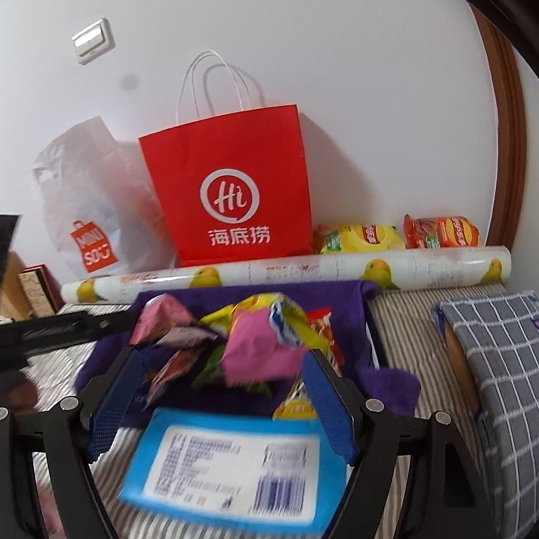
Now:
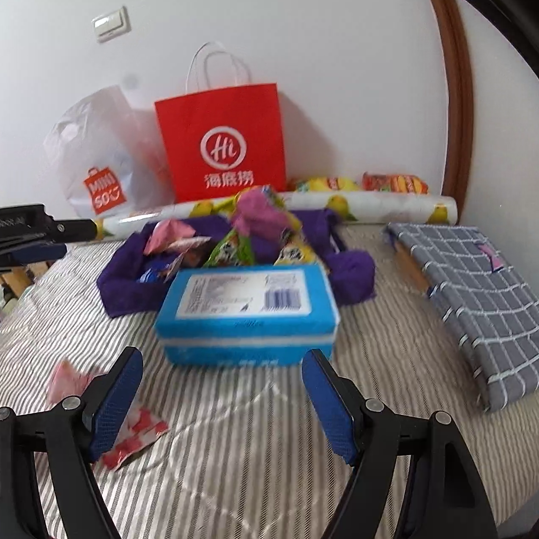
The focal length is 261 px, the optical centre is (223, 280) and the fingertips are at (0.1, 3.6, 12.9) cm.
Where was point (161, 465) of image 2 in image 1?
out of view
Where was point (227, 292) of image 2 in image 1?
[209, 471]
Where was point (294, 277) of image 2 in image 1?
[304, 452]
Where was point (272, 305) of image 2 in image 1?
[264, 503]
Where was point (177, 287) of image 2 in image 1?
[152, 437]
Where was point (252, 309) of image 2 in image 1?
[237, 507]
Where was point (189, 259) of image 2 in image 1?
[180, 366]
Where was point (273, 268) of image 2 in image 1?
[279, 426]
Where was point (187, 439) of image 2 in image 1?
out of view
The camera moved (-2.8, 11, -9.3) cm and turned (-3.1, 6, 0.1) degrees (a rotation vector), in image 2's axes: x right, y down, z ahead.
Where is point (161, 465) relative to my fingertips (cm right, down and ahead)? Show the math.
In image 1: out of view, so can't triangulate
Depth ≈ 17.8 cm
Right of the camera ≈ -5.3 cm
Down from the camera ≈ 15.9 cm
Offset = (right, down, depth) − fingertips = (-5.3, 15.9, 17.8) − (0.1, 3.6, 12.9) = (-5.4, 12.3, 4.9) cm
Between the fingers? no
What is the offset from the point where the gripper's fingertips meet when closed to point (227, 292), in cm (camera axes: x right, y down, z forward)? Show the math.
In image 1: (209, 471)
Lens distortion: too large to triangulate
Depth ≈ 24.2 cm
Right of the camera = (x − centre x) × depth ÷ focal length = (227 − 223) × 24.2 ÷ 261 = 0.4 cm
Down from the camera = (y − centre y) × depth ÷ focal length = (292 − 280) × 24.2 ÷ 261 = 1.1 cm
Offset = (right, down, depth) − fingertips = (0.4, 1.1, 24.2) − (0.1, 3.6, 12.9) = (0.3, -2.5, 11.3) cm
Between the fingers? no
